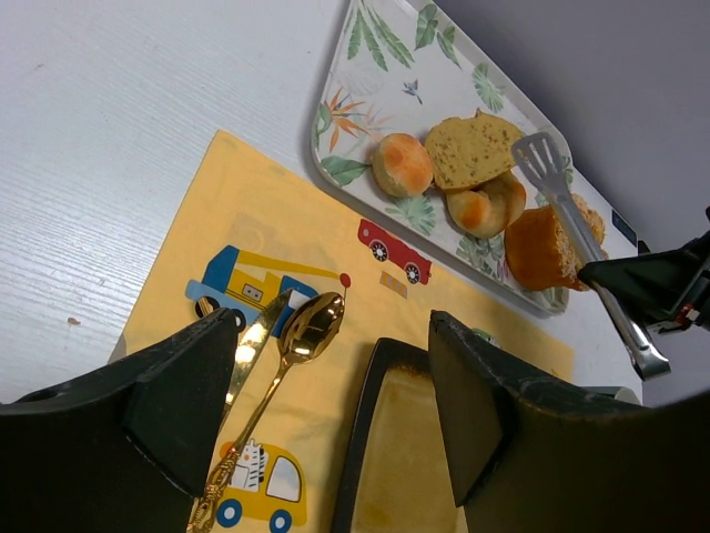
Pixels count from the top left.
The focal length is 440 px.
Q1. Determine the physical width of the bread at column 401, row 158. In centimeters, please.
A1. about 5.8 cm

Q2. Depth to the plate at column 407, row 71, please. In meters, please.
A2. about 0.499 m

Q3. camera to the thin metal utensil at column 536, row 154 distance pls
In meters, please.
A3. about 0.456 m

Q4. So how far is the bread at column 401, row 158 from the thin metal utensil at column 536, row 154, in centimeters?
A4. about 15.3 cm

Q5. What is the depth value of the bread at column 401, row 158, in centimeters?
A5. about 41.8 cm

